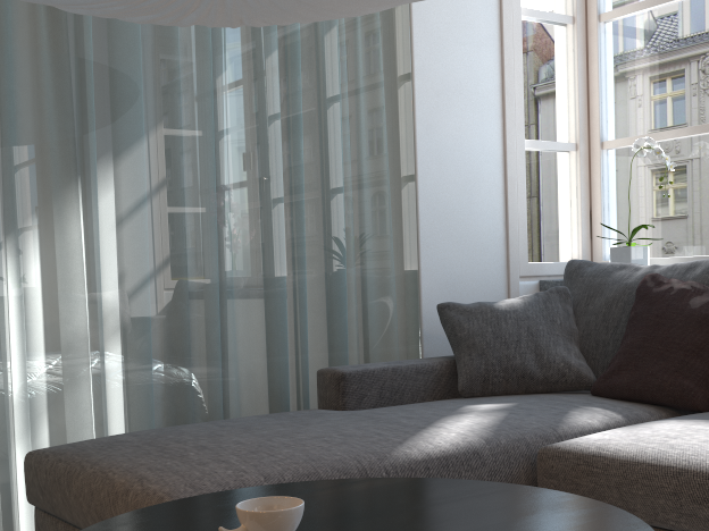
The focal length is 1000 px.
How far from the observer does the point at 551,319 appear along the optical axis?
340 cm

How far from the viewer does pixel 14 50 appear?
297 cm

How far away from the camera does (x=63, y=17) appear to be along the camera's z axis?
3059 mm

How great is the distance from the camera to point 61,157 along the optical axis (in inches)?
120

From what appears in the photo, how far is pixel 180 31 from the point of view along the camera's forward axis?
10.7ft

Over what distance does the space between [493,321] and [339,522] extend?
1.97 m

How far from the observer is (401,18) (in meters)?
3.78

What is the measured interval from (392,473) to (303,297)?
4.27ft

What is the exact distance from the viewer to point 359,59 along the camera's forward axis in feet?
12.0

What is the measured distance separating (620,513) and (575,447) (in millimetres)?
972

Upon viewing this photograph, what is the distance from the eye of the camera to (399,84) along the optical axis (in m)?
3.77

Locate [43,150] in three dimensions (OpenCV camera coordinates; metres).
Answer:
(-0.91, -0.33, 3.01)

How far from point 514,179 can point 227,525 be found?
2.81m

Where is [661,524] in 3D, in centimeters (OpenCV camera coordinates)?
(68, 58, 218)

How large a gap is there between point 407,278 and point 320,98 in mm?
731

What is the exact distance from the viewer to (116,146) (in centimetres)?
313

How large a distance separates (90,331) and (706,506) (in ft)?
6.10

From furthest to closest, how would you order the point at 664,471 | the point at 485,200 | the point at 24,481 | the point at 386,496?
the point at 485,200, the point at 24,481, the point at 664,471, the point at 386,496

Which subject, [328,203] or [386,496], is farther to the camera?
[328,203]

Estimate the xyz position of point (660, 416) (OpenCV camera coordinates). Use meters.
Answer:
(0.88, 0.44, 2.85)

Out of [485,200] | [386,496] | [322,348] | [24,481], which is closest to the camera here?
[386,496]

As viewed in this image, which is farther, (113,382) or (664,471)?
(113,382)

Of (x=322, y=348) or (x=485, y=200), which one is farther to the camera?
(x=485, y=200)
